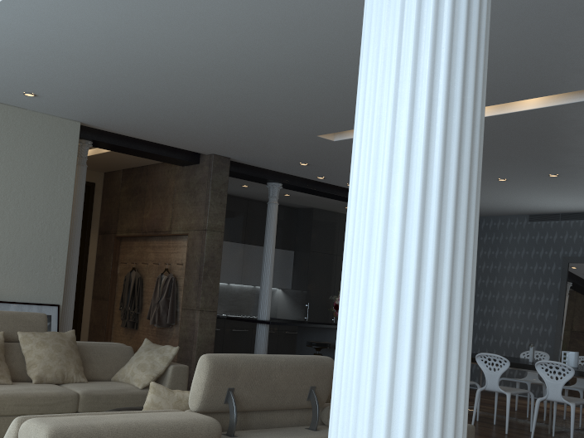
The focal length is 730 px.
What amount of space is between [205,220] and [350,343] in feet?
27.6

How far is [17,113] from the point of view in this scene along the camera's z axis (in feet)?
25.3

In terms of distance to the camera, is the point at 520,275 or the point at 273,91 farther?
the point at 520,275

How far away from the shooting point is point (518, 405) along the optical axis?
34.5ft

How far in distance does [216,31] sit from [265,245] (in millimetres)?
5616

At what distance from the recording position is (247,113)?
7188mm

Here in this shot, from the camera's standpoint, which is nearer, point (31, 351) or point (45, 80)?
point (31, 351)

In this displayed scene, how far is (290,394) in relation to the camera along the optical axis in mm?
3482

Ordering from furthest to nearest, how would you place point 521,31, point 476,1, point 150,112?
point 150,112, point 521,31, point 476,1

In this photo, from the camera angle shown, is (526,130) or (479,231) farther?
(479,231)

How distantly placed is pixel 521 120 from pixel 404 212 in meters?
6.14

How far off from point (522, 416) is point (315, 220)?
5.53 meters

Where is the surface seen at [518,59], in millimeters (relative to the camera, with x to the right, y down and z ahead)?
(1563, -1099, 5129)

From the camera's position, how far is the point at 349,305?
0.91m

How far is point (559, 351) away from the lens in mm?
11303

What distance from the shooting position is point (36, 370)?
5.88 metres

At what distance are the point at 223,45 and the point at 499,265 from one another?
848cm

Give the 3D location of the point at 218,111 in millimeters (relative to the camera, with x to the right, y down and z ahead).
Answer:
(-717, -1040, 7218)

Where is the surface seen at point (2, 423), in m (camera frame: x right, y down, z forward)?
(-2.11, 1.49, 5.29)

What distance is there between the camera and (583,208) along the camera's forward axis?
11.2m

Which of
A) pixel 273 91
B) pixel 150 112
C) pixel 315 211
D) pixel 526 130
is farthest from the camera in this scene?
pixel 315 211

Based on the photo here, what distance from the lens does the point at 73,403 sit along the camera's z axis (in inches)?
222

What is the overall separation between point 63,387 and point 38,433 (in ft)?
11.2
